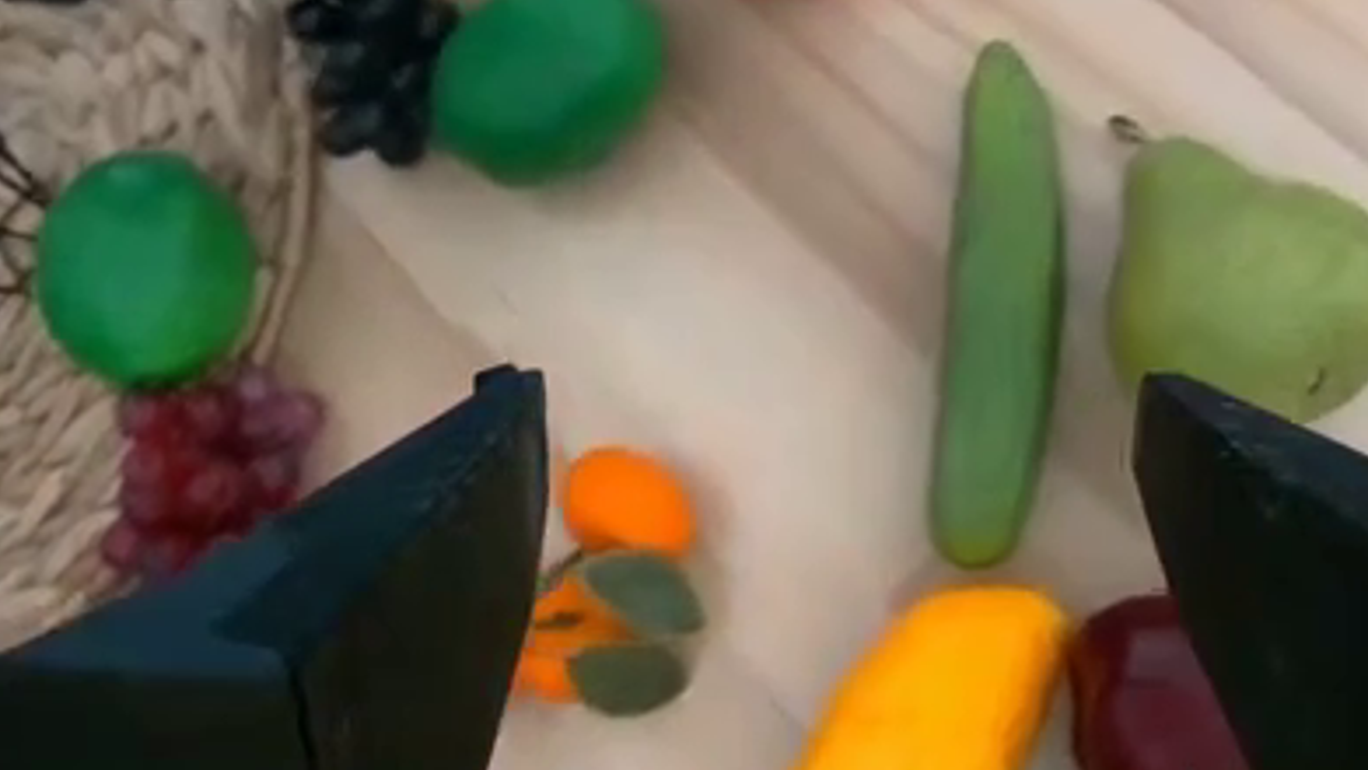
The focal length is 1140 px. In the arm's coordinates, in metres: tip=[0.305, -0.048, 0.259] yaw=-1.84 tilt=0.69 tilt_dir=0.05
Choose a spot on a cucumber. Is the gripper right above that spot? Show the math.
Cucumber: at (998, 299)
Going straight down, the gripper lands at: (988, 515)
Gap right in the image ≈ 0.007 m
Gap up in the image ≈ 0.064 m
Image right, in the arm's axes = (cos(yaw), sin(yaw)) = (cos(-1.84), sin(-1.84)) = (-0.266, -0.964)
Image up, in the arm's axes = (-sin(yaw), cos(yaw)) = (0.964, -0.266)
Move = gap right × image right + gap up × image up = 0.007 × (-0.266, -0.964) + 0.064 × (0.964, -0.266) = (0.060, -0.024) m
New position = tip + move = (0.305, -0.048) + (0.060, -0.024) = (0.365, -0.072) m
Distance to move = √(0.060² + (-0.024)²) = 0.065 m
Lined up (within 0.02 m)? 0.065 ≥ 0.02, so no
